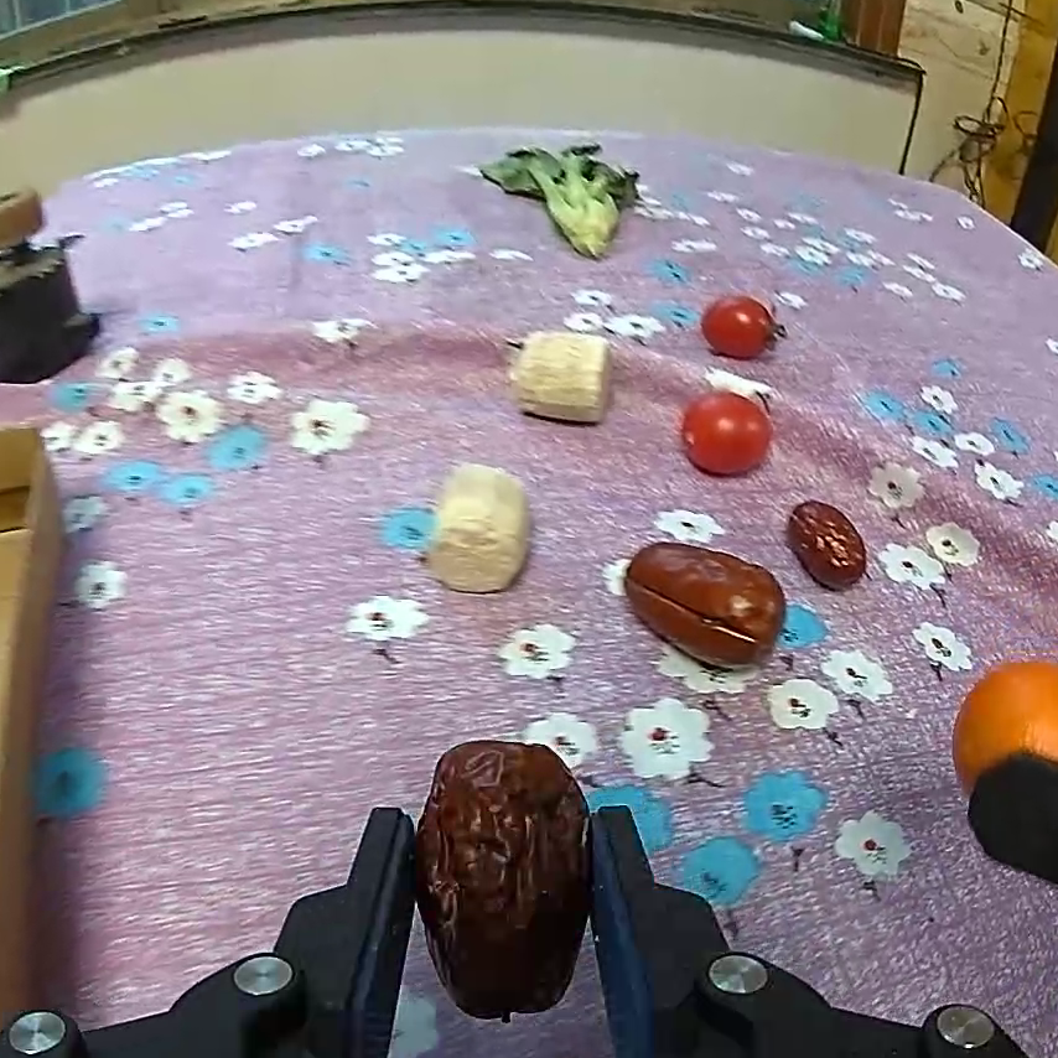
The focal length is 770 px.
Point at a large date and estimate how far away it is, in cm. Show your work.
Position in the image: (705, 602)
Edges: (626, 572), (779, 635)
Span in pixels = √((779 - 626)² + (635 - 572)²) = 165 px
Real span ≈ 4.6 cm
Distance from the camera = focal length × real span / span in pixels = 770 × 4.6 / 165 = 21.5 cm
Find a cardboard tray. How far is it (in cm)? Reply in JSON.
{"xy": [22, 615], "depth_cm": 17.5}
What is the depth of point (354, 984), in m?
0.079
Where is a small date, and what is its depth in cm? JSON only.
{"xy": [826, 543], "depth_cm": 22.1}
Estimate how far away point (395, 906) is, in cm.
9.8
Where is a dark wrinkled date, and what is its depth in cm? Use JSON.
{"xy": [498, 890], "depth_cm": 10.4}
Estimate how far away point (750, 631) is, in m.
0.191
